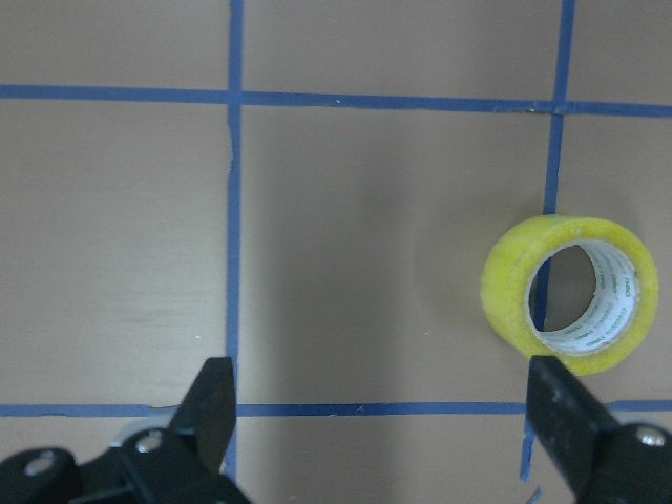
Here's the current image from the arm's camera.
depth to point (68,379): 38 cm
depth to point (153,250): 37 cm
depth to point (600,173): 38 cm
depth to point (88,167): 36 cm
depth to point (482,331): 39 cm
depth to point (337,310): 38 cm
